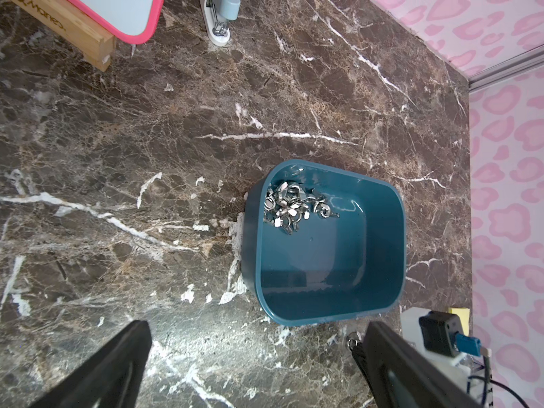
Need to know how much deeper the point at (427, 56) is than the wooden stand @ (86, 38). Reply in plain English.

Roughly 0.384 metres farther from the camera.

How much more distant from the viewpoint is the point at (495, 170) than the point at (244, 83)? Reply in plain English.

The gap is 0.358 metres.

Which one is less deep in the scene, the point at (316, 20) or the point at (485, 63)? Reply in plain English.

The point at (316, 20), I think.

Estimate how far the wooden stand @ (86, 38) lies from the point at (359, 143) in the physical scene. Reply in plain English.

Approximately 0.380 metres.

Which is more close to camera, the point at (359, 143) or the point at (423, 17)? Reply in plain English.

It looks like the point at (359, 143) is nearer.

